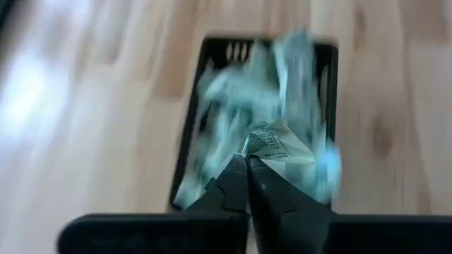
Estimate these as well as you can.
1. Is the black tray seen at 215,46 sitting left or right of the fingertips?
Left
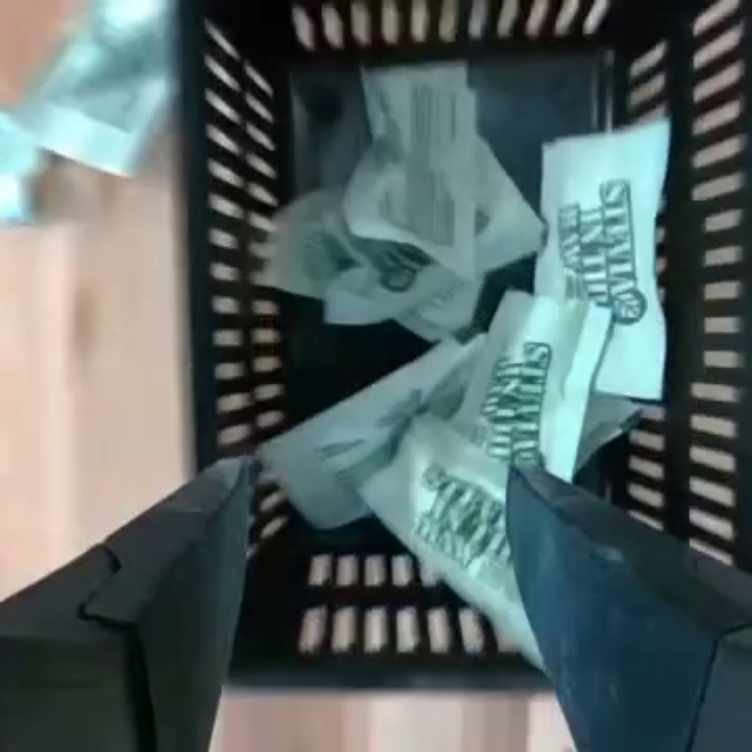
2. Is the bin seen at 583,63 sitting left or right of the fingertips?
Right
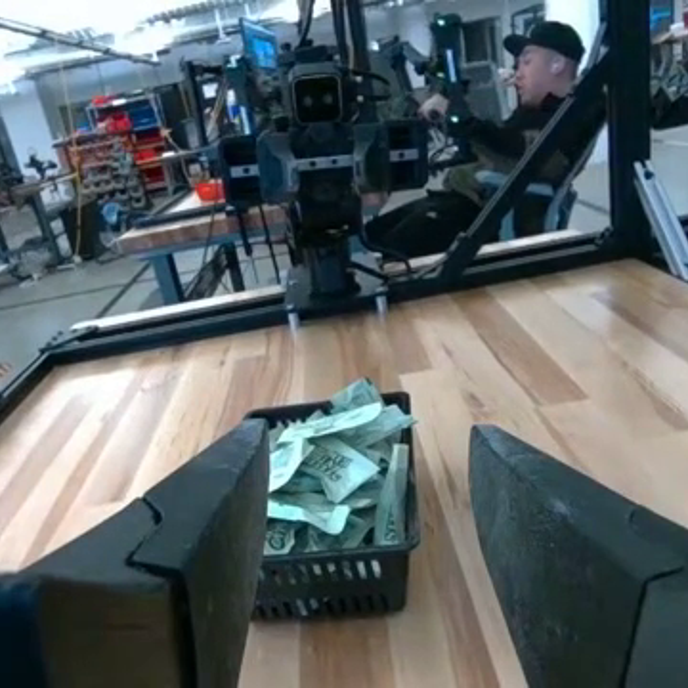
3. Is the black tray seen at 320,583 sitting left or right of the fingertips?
Left
